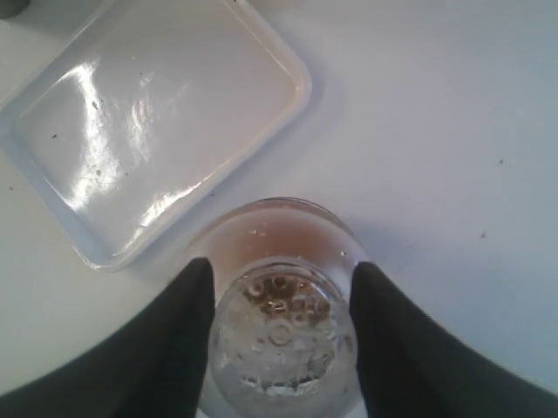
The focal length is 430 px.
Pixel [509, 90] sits 32.9 cm from the camera.
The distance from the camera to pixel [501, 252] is 32.6 cm.
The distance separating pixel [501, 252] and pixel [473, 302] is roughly 4.3 cm.
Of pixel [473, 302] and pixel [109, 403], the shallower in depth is pixel [109, 403].
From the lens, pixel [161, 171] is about 36.4 cm away.
